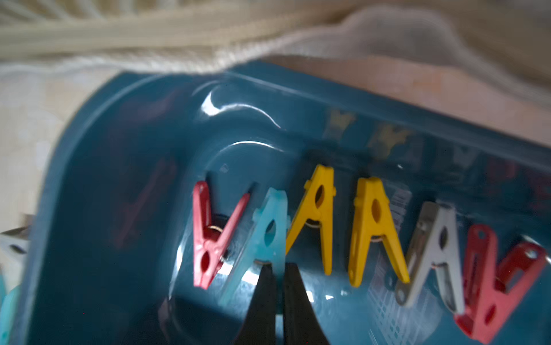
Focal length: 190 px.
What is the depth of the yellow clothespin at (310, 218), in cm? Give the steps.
Physical size ≈ 2.2 cm
Edges: (293, 218), (332, 220)
Size in the image = √((332 - 293)² + (220 - 218)²) = 39 px
Depth = focal length × physical size / size in the image = 190 × 2.2 / 39 = 10.7 cm
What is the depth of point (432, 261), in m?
0.10
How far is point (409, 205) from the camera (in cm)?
11.0
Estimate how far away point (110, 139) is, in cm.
6.3
